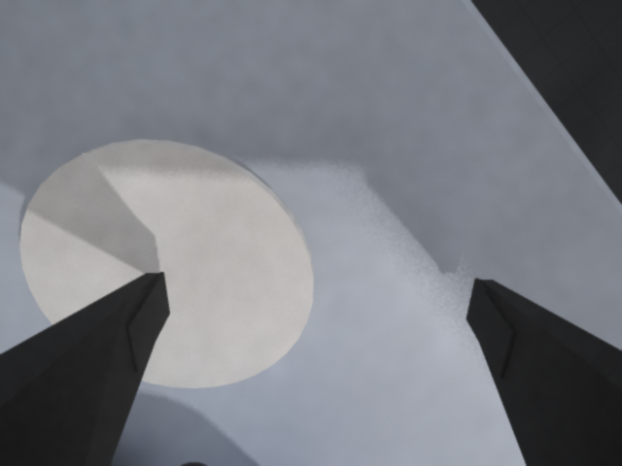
Input: What distance separates the coaster at (x=182, y=233) from the spot at (x=563, y=149)? In m, please.
Output: roughly 0.111m
Input: How much more distant from the viewpoint is the spot at (x=278, y=451) than the spot at (x=604, y=267)? In m, please.
Output: roughly 0.046m
Input: Compared with the spot at (x=202, y=444), is the coaster at (x=182, y=233) farther from the camera?
Output: no
Input: Okay, the spot at (x=37, y=240) versus the spot at (x=155, y=416): which one's closer to the camera?
Output: the spot at (x=37, y=240)
Input: How far away does the spot at (x=293, y=309) sit from the point where this was shot? In m, please.
Output: roughly 0.135m
Input: What depth does the camera see the spot at (x=563, y=149) at? In m, please.
Output: roughly 0.113m
Input: Between the spot at (x=293, y=309) and the spot at (x=278, y=451), how far is it? In m, please.
Output: roughly 0.080m
